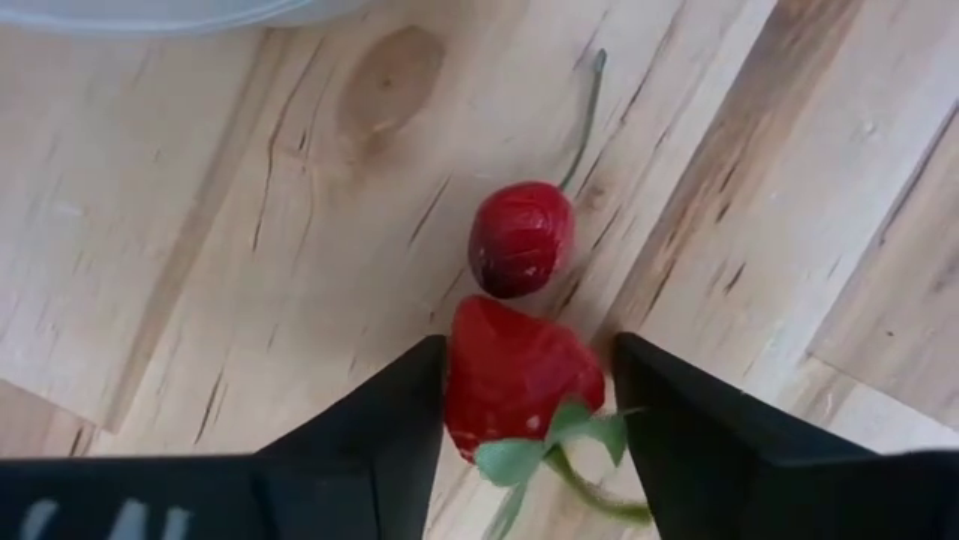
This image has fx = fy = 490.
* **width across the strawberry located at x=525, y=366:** 2.6cm
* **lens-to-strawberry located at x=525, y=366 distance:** 8.7cm
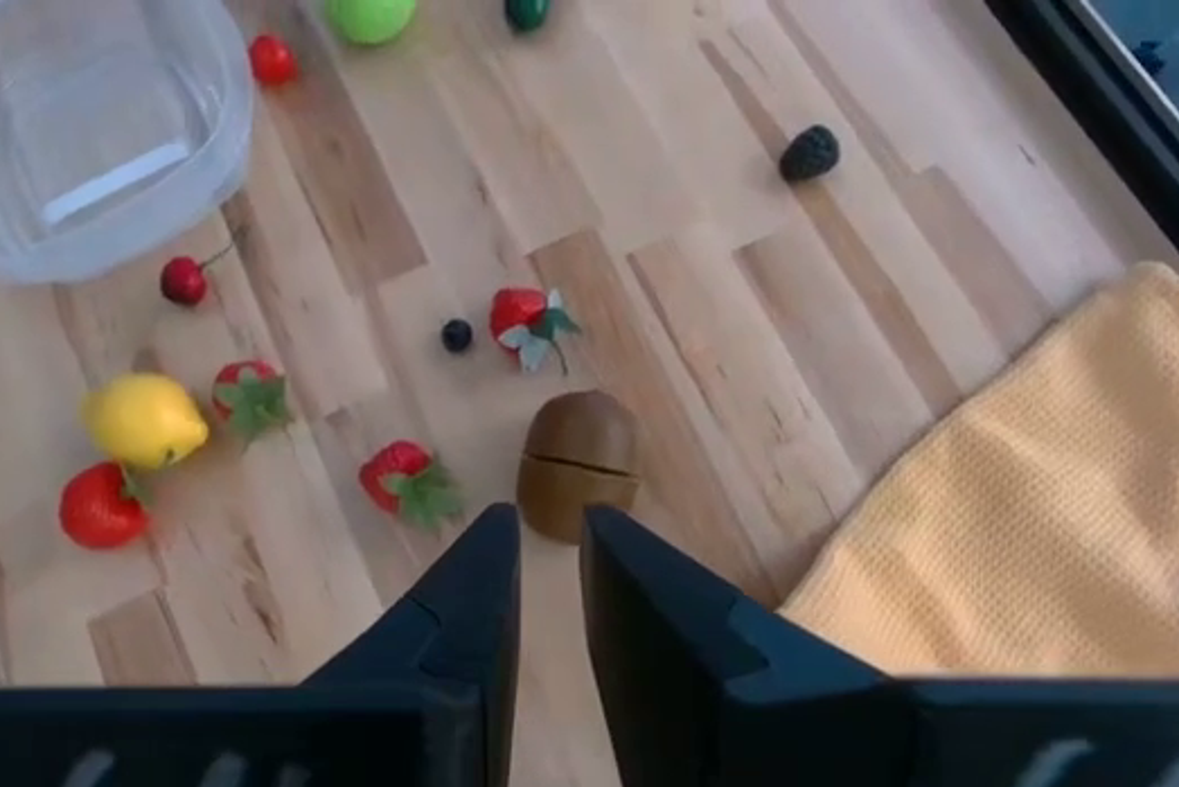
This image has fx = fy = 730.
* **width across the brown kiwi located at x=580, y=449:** 4.5cm
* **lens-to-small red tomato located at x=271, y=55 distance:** 38.5cm
